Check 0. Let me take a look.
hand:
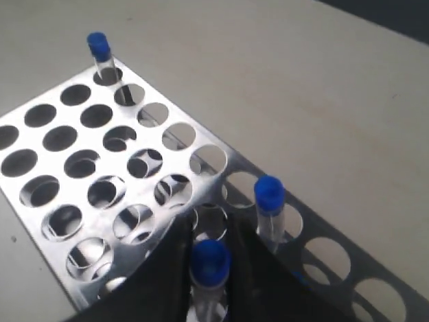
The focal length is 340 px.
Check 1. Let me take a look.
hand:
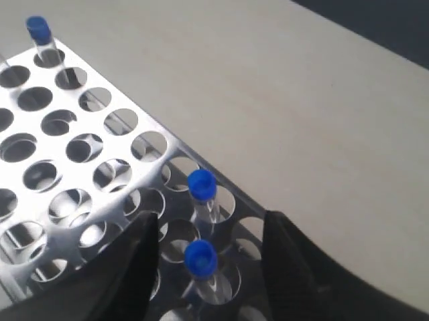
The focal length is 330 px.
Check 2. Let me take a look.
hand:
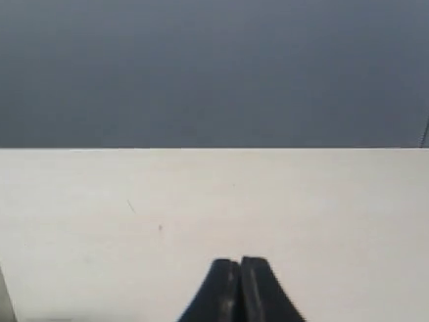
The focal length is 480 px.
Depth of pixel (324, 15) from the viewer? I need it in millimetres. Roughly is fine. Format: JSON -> {"result_mm": 776}
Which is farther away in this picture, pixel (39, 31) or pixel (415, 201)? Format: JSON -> {"result": "pixel (39, 31)"}
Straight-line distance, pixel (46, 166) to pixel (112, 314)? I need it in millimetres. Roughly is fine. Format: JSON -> {"result_mm": 290}
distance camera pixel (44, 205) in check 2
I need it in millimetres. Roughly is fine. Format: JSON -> {"result_mm": 583}
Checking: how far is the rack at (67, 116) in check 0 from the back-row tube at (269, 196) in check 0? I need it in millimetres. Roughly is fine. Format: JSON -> {"result_mm": 154}
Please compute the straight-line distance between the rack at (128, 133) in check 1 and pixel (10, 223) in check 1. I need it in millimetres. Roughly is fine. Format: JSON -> {"result_mm": 76}
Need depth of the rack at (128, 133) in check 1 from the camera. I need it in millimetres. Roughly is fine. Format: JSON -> {"result_mm": 201}
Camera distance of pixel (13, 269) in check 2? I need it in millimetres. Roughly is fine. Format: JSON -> {"result_mm": 494}
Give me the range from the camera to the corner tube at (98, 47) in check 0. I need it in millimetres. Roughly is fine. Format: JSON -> {"result_mm": 207}
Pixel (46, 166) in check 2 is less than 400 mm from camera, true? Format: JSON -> {"result": false}
